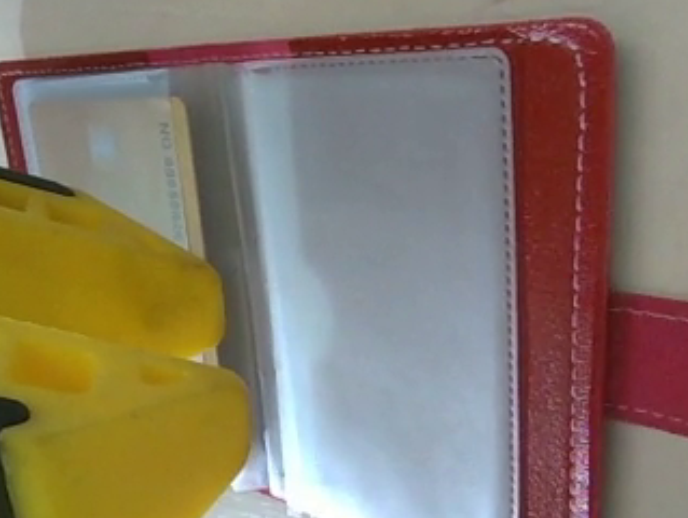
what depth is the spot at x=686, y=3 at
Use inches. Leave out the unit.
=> 4.6
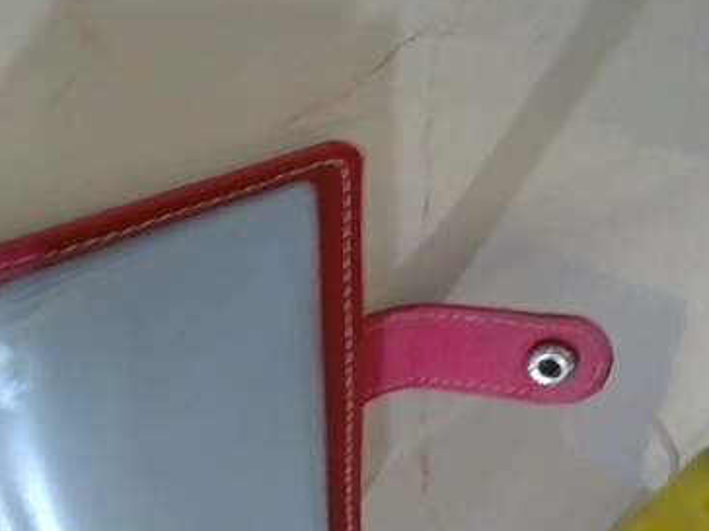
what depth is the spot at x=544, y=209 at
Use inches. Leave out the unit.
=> 7.6
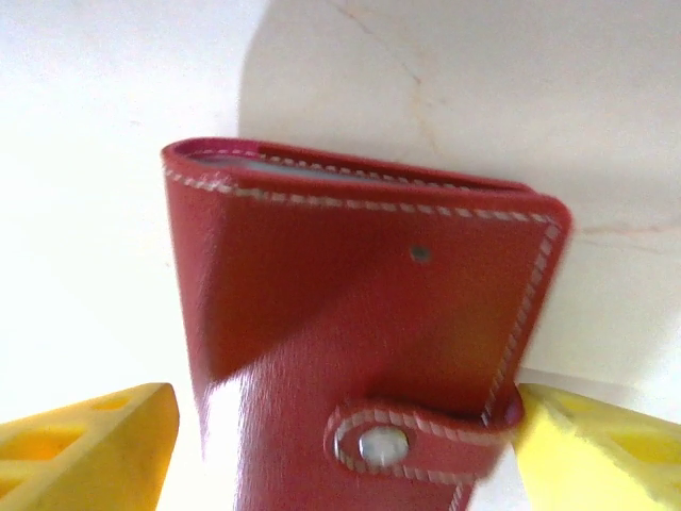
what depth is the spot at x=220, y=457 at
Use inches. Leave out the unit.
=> 3.6
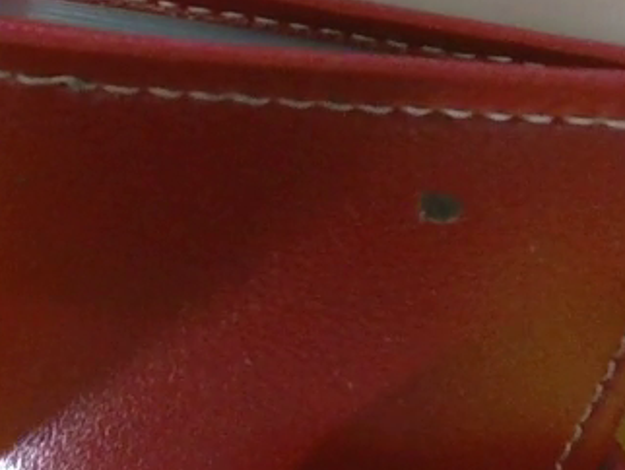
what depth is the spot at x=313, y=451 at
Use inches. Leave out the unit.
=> 2.8
